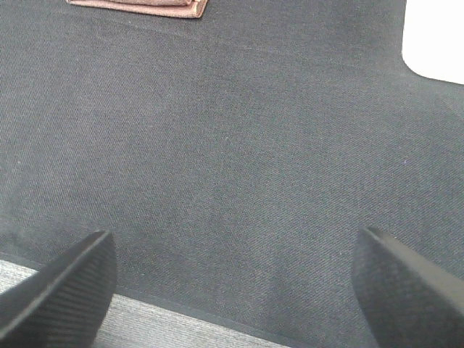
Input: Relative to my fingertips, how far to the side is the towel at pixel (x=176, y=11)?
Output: That's 5.7 cm left.
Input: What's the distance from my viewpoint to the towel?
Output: It's about 42.6 cm away.
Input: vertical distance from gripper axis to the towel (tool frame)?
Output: Just 8.4 cm up.
